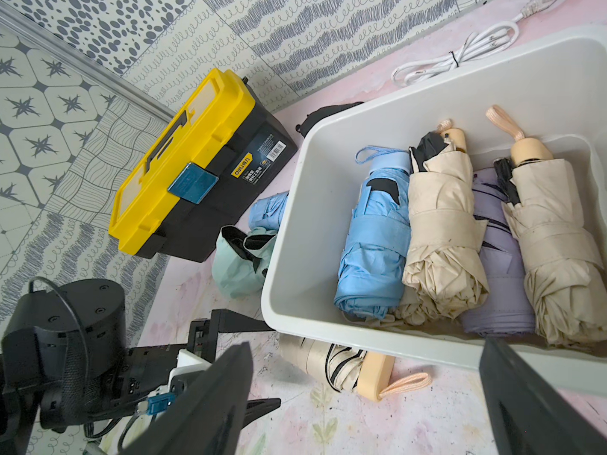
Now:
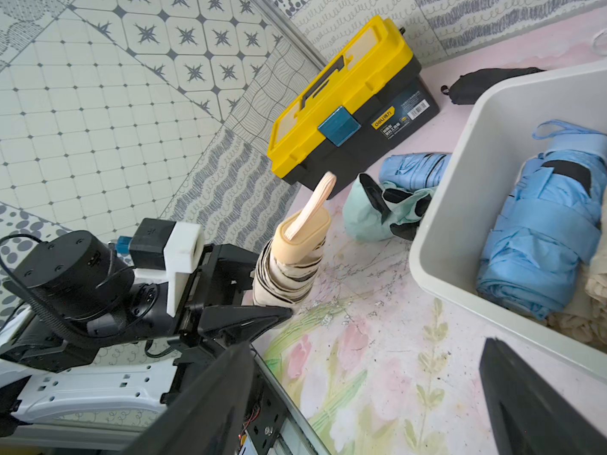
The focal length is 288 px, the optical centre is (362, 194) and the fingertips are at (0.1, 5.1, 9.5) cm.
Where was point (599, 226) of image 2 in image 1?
[410, 225]
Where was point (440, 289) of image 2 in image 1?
[287, 324]
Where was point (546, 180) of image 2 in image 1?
[368, 197]
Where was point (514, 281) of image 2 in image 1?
[354, 293]
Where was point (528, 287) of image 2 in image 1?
[366, 294]
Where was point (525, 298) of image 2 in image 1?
[366, 304]
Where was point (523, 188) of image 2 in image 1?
[356, 207]
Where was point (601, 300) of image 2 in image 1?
[414, 286]
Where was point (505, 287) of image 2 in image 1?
[349, 301]
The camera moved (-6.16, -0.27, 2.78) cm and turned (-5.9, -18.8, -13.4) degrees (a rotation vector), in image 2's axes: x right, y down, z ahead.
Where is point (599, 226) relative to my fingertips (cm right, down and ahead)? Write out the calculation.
Same point in image 1: (410, 225)
Lens distortion: small
Corrected for the turn = (410, 225) rotated by (5.9, 18.8, 13.4) degrees = (509, 220)
Parallax in x = 509 − 599 = -90 px
Pixels from centre = 509 − 362 = 147 px
Depth = (focal length × move right − pixels from centre × move ahead) / parallax = (288 × (-6.16) − 147 × 2.78) / (-90) = (-1774.08 − 408.66) / (-90) = -2182.74 / (-90) = 24.3 cm
Right of the camera ≈ 20.1 cm
Down from the camera ≈ 2.5 cm
Offset = (right, down, depth) − fingertips = (20.1, 2.5, 24.3) − (0.1, 5.1, 9.5) = (20.0, -2.6, 14.8) cm
Is that point where the fingertips would close? no
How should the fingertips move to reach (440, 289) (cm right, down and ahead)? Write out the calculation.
Same point in image 1: (287, 324)
Lens distortion: small
Corrected for the turn = (287, 324) rotated by (5.9, 18.8, 13.4) degrees = (361, 277)
Parallax in x = 361 − 440 = -79 px
Pixels from centre = 361 − 362 = -1 px
Depth = (focal length × move right − pixels from centre × move ahead) / parallax = (288 × (-6.16) − (-1) × 2.78) / (-79) = (-1774.08 − (-2.78)) / (-79) = -1771.3 / (-79) = 22.4 cm
Right of the camera ≈ 6.0 cm
Down from the camera ≈ 6.9 cm
Offset = (right, down, depth) − fingertips = (6.0, 6.9, 22.4) − (0.1, 5.1, 9.5) = (5.9, 1.8, 12.9) cm
Is that point where the fingertips would close? no
